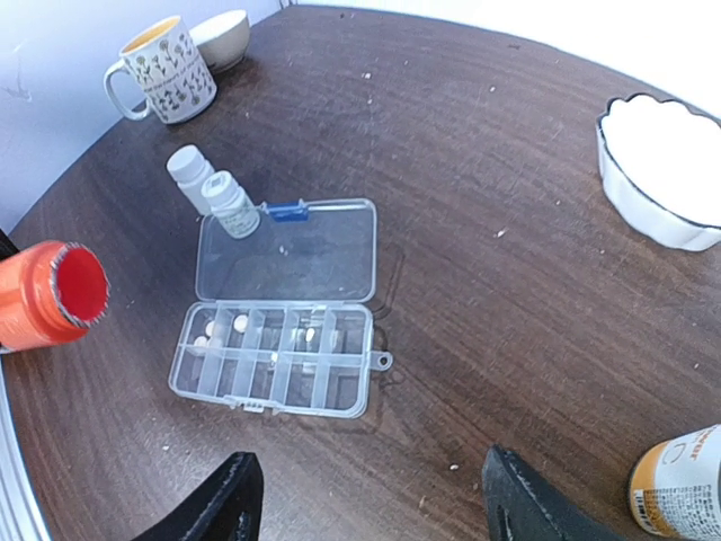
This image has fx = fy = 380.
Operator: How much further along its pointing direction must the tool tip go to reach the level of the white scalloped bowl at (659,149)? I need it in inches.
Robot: 7.7in
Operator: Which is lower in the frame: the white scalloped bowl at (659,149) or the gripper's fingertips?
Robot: the gripper's fingertips
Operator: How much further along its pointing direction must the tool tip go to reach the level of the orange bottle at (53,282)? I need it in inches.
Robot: 2.2in
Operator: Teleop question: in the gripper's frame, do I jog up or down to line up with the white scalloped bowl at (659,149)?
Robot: up
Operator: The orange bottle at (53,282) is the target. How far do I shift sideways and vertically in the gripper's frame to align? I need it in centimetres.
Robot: left: 14.3cm / up: 2.8cm
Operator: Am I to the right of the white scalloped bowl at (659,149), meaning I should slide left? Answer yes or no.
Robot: no
